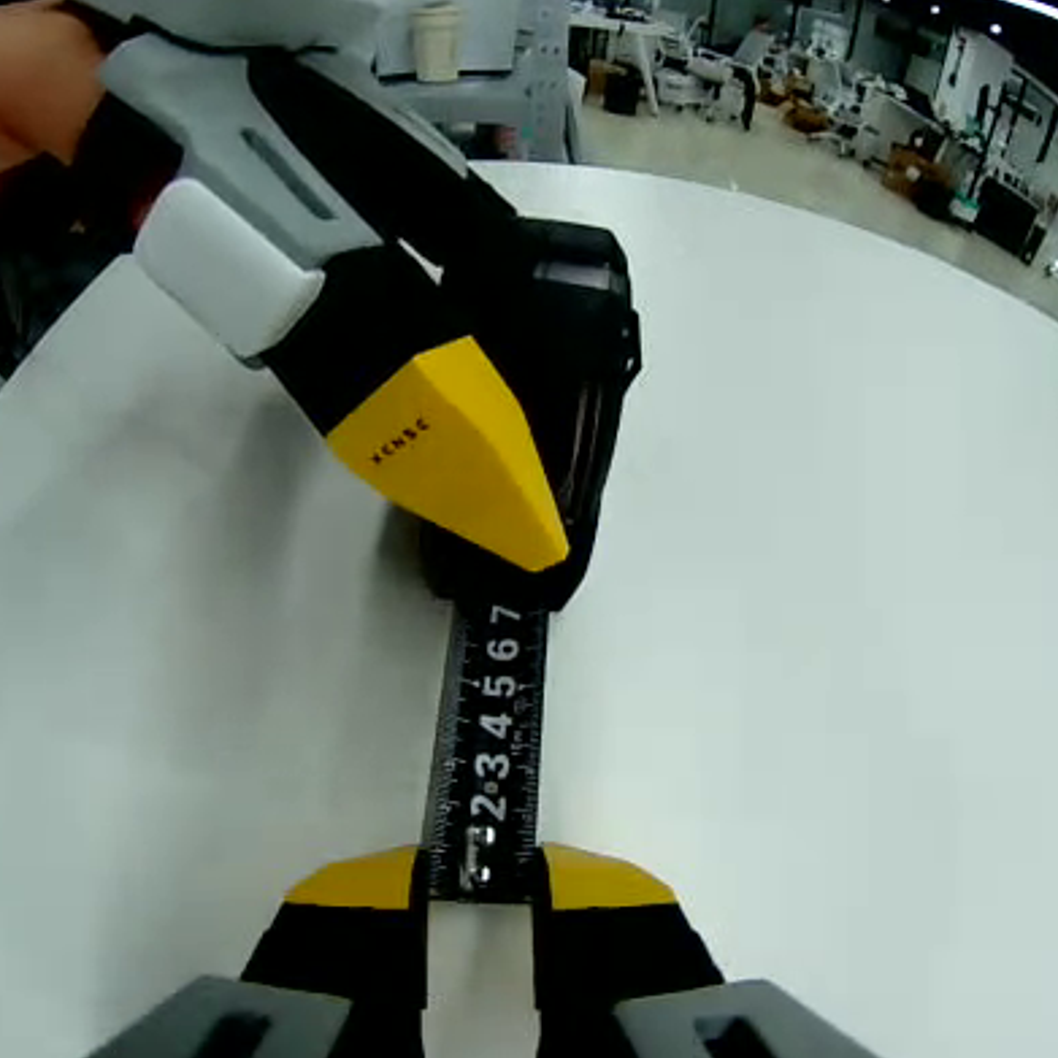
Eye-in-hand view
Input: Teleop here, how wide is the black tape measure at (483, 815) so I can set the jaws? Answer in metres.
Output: 0.023 m
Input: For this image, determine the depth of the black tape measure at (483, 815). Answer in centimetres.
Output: 11.2 cm
